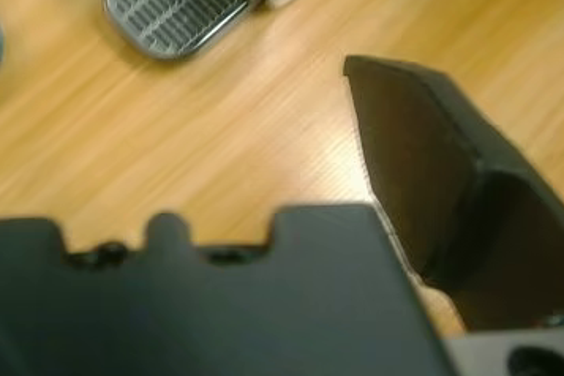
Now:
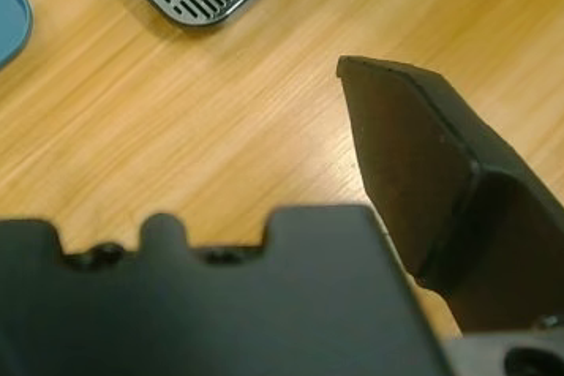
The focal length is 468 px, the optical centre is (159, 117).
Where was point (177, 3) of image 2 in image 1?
[150, 32]
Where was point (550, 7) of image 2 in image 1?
[513, 41]
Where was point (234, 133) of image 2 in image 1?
[205, 163]
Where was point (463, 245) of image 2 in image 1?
on the gripper
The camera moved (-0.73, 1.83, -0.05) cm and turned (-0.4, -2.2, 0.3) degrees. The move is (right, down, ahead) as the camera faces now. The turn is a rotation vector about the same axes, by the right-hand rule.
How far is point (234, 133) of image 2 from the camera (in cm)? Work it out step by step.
Match in image 1: (205, 163)
Lens distortion: small
Corrected for the turn = (205, 163) rotated by (0.4, 2.2, -0.3) degrees = (223, 160)
Shift in y = 160 - 133 = 27 px
Pixels from centre = 160 - 117 = 43 px
Depth = (focal length * move down - pixels from centre * move ahead) / shift = (468 * 1.83 - 43 * (-0.05)) / 27 = (856.44 - (-2.15)) / 27 = 858.59 / 27 = 31.8 cm
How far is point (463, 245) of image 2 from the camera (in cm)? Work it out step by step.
Match in image 1: it moves with the camera, so can't triangulate
Depth by eye ≈ 7.9 cm
